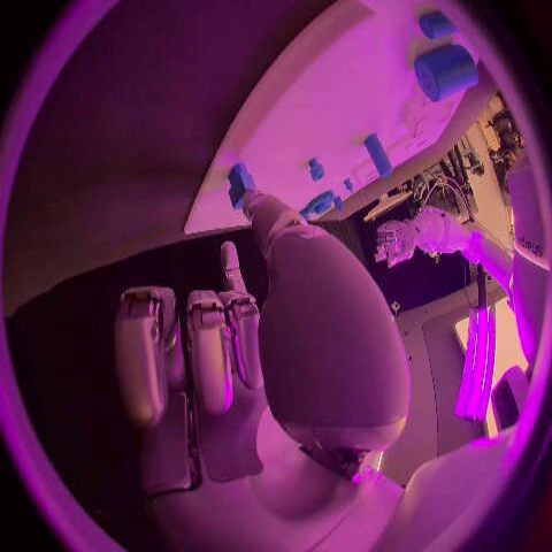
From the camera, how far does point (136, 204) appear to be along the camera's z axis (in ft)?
0.30

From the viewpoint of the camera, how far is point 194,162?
3.78 inches

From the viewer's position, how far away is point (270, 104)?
64 millimetres

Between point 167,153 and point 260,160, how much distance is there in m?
0.07

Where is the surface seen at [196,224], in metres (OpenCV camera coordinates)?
(-0.087, -0.046, 0.164)

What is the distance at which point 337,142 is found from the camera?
0.369 feet

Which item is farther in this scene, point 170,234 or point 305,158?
point 170,234

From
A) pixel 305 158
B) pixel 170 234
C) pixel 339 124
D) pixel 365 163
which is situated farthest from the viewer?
pixel 365 163

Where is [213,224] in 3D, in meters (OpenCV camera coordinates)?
(-0.073, -0.051, 0.186)

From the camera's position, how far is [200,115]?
0.220 ft

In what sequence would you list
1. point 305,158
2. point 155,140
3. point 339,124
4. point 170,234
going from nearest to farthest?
1. point 155,140
2. point 339,124
3. point 305,158
4. point 170,234

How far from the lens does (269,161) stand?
0.11 metres

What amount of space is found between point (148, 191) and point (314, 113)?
127 millimetres

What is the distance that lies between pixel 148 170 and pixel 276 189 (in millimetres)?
137

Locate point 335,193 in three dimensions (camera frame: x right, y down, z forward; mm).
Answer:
(139, -142, 307)

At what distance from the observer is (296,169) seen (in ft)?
0.44

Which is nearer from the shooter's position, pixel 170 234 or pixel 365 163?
pixel 170 234

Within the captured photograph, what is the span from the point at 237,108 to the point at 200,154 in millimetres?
38

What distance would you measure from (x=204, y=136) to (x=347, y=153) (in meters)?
0.14

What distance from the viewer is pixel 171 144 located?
0.07 meters

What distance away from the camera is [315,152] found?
4.63 inches

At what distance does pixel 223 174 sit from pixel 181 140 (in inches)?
1.75

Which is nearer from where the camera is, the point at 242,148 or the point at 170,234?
the point at 242,148
